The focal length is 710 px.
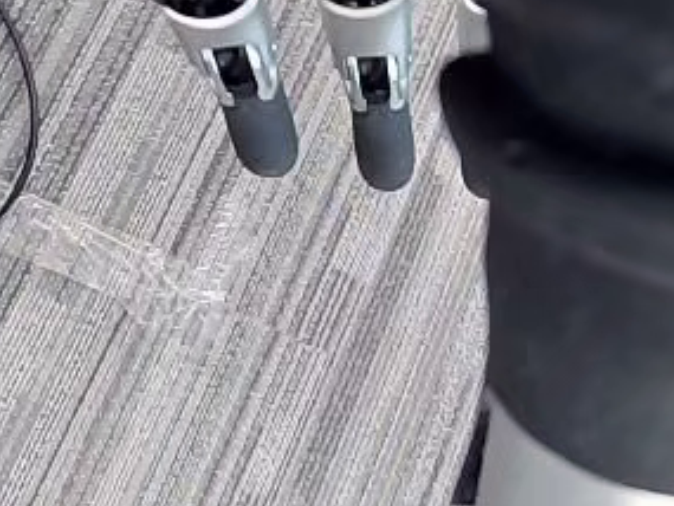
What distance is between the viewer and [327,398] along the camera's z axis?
649mm

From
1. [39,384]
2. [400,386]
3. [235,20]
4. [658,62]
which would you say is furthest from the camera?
[400,386]

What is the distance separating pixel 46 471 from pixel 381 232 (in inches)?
13.04

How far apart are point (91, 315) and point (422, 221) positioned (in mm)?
301

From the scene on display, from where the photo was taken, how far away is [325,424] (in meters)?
0.65

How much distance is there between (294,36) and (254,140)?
0.49m

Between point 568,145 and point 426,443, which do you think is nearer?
point 568,145

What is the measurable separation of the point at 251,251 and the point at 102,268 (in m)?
0.11

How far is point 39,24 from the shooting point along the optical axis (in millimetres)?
586

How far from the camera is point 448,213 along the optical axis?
0.71m

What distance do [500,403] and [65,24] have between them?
1.932 ft

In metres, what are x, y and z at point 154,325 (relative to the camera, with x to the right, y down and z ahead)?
(-0.138, 0.058, 0.598)

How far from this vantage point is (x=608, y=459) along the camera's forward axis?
0.06 m

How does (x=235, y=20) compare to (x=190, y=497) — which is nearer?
(x=235, y=20)

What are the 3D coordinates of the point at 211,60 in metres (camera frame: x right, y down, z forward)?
(-0.023, -0.036, 0.147)

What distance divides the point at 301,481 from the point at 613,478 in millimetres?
605

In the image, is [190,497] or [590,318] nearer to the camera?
[590,318]

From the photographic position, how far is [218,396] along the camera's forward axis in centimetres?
61.1

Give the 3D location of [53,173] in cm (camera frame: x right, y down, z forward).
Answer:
(-20.2, -5.6, 58.3)

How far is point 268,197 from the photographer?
25.11 inches

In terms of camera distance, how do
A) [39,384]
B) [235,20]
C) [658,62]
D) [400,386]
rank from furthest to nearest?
[400,386], [39,384], [235,20], [658,62]

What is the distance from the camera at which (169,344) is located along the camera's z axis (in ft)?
1.97

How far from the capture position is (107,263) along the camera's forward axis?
591 mm
